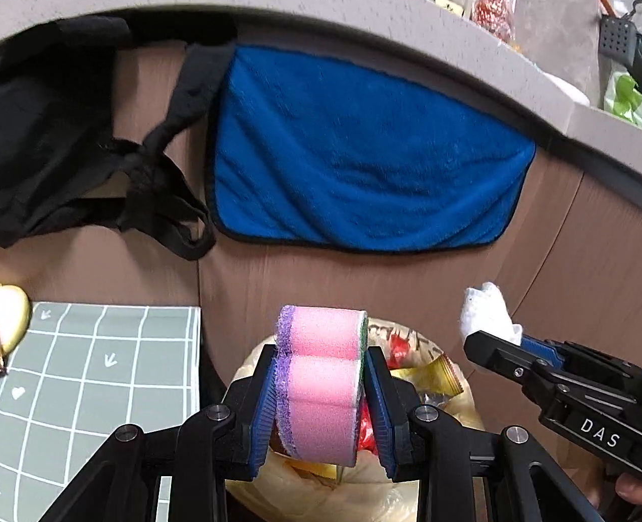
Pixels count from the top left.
camera-to-sponge @ [319, 385] distance:
0.096 meters
3D distance between the spot at [352, 298] and the sponge @ [319, 385]:
0.263 meters
the spot at [206, 194] depth (from camera):
0.236 meters
the spot at [102, 402] depth value:
0.186 meters
